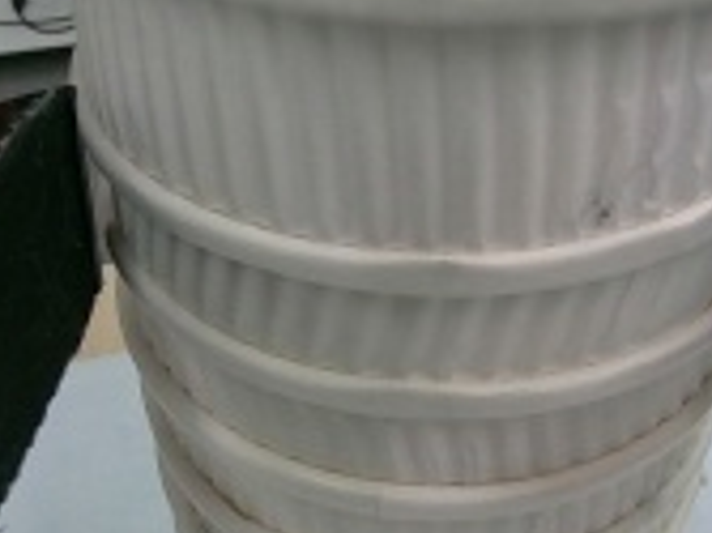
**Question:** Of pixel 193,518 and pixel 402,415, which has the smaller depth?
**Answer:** Pixel 402,415 is nearer the lens.

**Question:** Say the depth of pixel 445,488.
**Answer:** That's 10.0 centimeters.

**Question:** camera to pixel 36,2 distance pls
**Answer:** Its depth is about 198.9 centimeters.

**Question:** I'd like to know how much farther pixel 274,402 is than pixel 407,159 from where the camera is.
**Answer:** 2.2 centimeters more distance.

